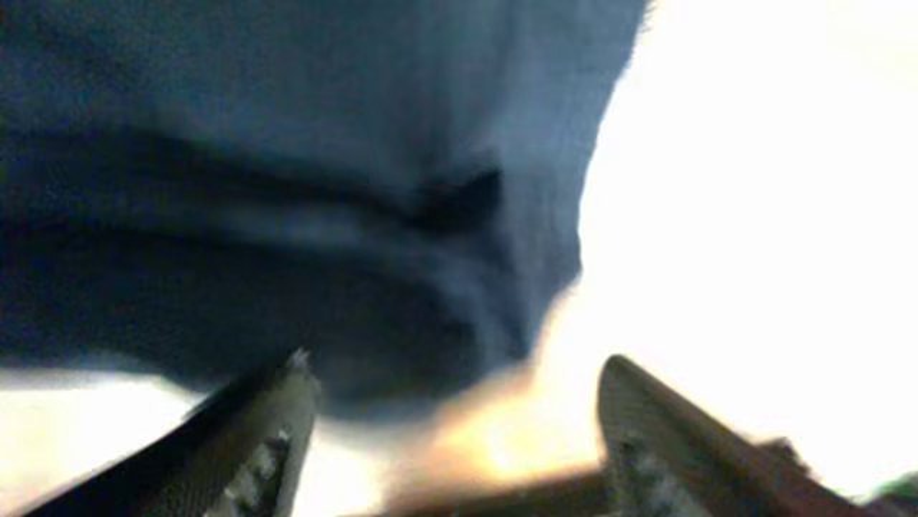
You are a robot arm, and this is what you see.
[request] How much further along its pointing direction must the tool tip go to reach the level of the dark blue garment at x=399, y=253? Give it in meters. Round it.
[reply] ~0.11 m
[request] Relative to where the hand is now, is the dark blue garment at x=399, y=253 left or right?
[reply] left
